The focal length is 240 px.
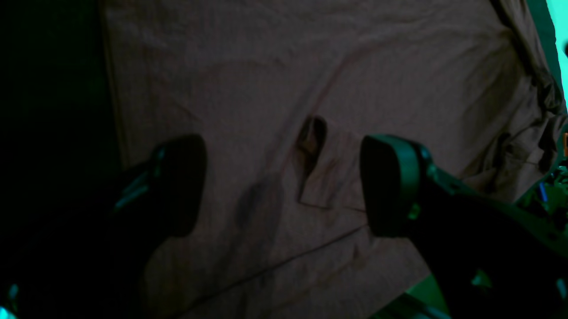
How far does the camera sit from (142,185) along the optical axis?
64mm

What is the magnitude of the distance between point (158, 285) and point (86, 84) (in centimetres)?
11.7

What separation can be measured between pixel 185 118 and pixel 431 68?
254 mm

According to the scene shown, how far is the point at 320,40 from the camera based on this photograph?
0.184m

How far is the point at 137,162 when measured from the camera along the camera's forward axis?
0.438ft

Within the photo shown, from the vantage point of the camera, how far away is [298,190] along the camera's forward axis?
178mm

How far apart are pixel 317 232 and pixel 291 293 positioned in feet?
0.157

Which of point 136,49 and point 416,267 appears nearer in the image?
point 136,49

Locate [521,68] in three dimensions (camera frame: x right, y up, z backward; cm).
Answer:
(37.0, 14.8, -37.6)

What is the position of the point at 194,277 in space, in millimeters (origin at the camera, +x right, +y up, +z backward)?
(-58, -71, -147)

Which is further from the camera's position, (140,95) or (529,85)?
(529,85)

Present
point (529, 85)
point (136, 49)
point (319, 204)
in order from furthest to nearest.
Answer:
point (529, 85) > point (319, 204) > point (136, 49)

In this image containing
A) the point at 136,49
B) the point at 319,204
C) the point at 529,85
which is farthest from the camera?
the point at 529,85

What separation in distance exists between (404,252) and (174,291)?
0.204 metres

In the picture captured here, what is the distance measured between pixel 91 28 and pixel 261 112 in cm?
9.9

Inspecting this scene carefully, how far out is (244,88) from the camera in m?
0.159

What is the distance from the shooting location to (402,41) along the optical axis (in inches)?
9.12

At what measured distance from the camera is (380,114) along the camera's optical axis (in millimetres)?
223

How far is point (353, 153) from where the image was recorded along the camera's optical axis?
20.1 cm

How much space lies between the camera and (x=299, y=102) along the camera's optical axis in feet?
0.581

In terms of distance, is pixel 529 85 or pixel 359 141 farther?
pixel 529 85

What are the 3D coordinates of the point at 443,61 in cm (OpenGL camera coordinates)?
(17.3, 11.2, -26.8)

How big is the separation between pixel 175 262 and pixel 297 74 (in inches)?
5.84
